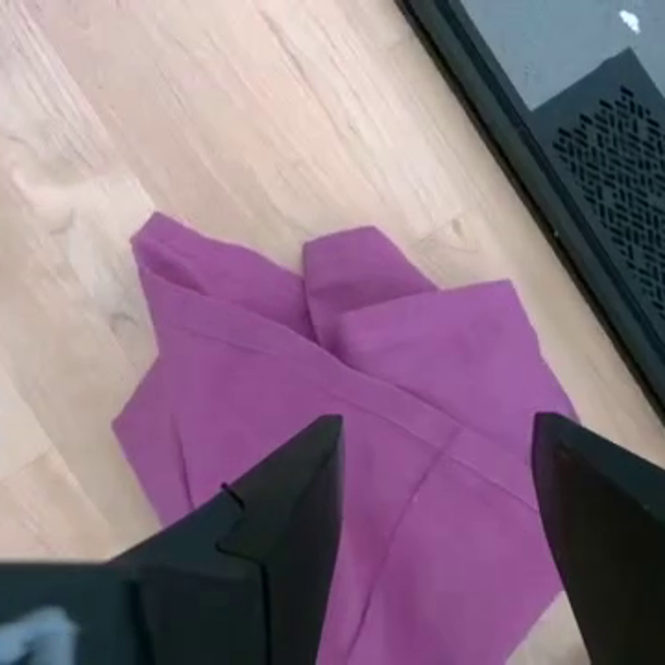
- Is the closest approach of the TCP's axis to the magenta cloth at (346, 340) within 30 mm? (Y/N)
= N
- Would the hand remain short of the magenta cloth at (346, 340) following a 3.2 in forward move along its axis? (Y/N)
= Y
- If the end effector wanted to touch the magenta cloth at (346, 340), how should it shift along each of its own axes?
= 25 mm left / 34 mm down / 139 mm forward
